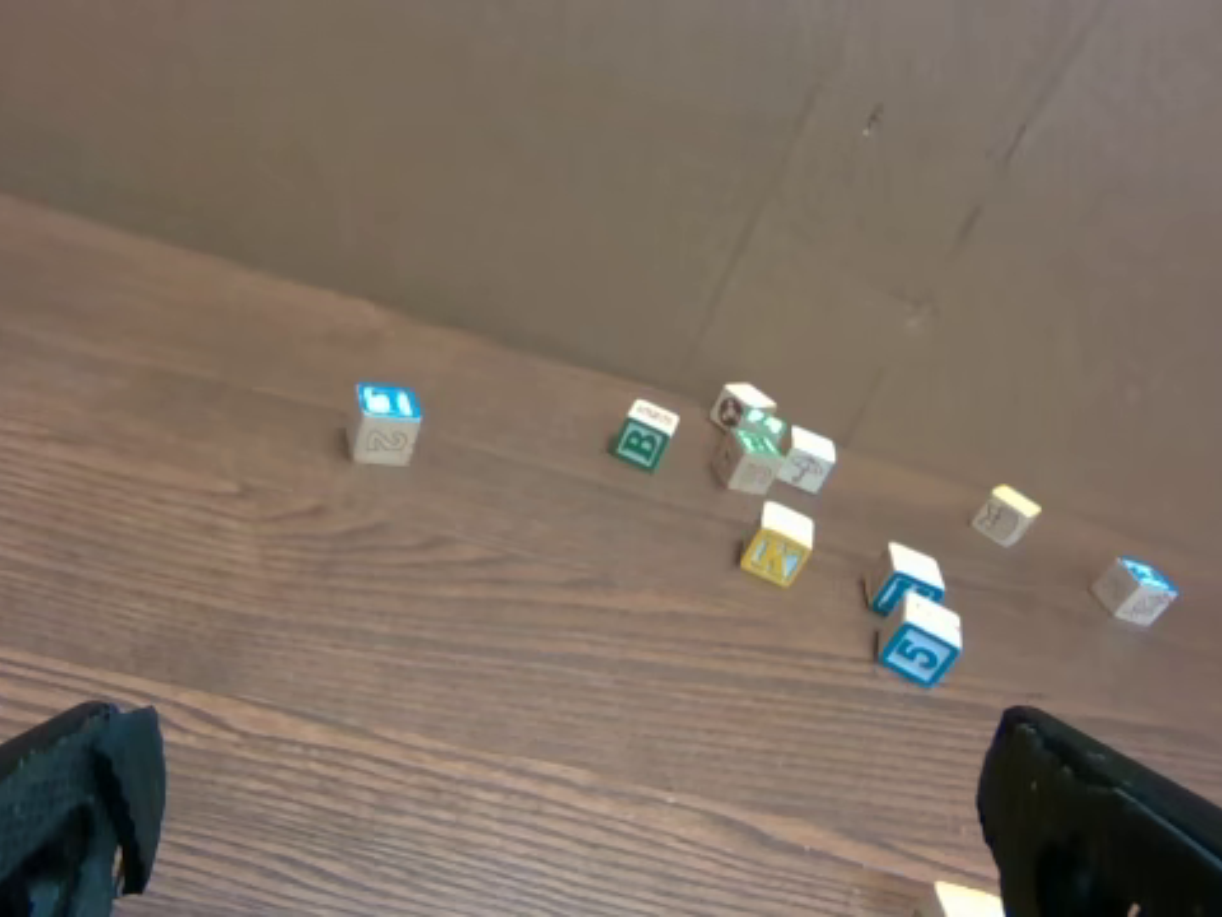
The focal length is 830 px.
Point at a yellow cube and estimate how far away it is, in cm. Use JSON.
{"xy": [782, 543], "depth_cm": 44.6}
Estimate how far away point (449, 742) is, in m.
0.298
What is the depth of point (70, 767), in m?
0.080
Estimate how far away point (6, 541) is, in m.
0.310
